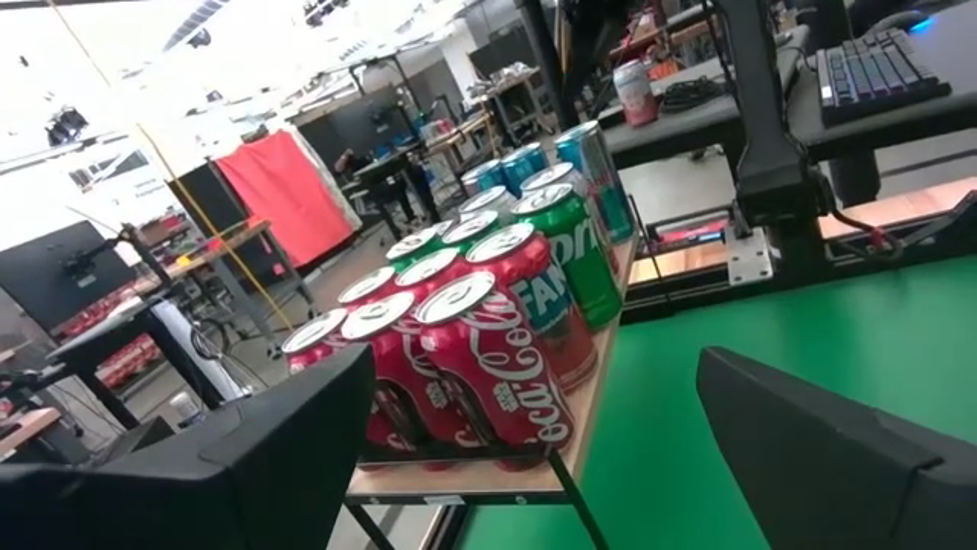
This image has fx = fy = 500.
A graduated filter darkens the photo progressively toward its bottom edge. Which of the silver lid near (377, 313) or the green can near (551, 207) gets darkened more?
the silver lid

Interpolating halfway from the green can near (551, 207) toward the silver lid, is the new point to the right or left of where you started?
left

Taking horizontal pixel position as a number rising toward the right, does the silver lid score higher than the green can near (551, 207)?
no

Suppose the picture is drawn on a screen starting at its top row. Which shows up first, the green can near (551, 207) or the silver lid?
the green can

